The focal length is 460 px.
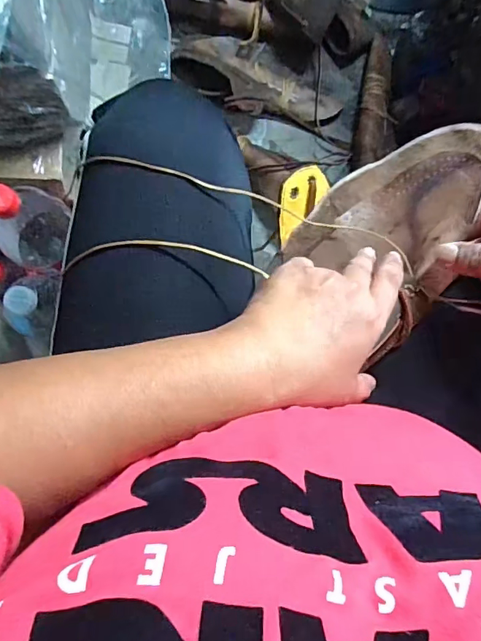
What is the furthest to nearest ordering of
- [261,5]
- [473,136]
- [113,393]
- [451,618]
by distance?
[261,5] > [473,136] > [113,393] > [451,618]

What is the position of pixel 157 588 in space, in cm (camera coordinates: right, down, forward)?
(-2.6, 8.5, 14.0)

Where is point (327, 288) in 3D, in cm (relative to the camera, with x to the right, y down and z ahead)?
(5.4, -1.9, 28.8)

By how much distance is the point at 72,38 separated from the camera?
538 mm

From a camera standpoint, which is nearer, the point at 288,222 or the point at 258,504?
the point at 258,504

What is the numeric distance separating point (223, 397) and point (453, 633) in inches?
5.79

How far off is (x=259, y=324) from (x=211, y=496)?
0.385ft

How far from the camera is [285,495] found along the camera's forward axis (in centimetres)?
18.8

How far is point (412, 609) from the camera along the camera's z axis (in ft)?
0.502

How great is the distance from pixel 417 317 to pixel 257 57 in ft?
2.166

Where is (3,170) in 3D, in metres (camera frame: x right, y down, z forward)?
(-0.278, -0.173, 0.576)

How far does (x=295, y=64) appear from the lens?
32.76 inches

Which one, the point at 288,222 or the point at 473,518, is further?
the point at 288,222

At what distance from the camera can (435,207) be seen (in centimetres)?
34.9

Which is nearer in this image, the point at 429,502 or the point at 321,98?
the point at 429,502

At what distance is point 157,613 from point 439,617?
0.316ft

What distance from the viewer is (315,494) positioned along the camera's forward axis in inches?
7.75

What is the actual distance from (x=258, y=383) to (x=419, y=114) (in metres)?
0.672

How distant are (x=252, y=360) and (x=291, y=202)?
0.557ft

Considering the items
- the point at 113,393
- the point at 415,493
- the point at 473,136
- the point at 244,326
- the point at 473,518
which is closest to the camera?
the point at 473,518

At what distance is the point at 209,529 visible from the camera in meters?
0.159

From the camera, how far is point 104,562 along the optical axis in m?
0.147

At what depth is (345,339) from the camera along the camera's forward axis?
28.1 cm
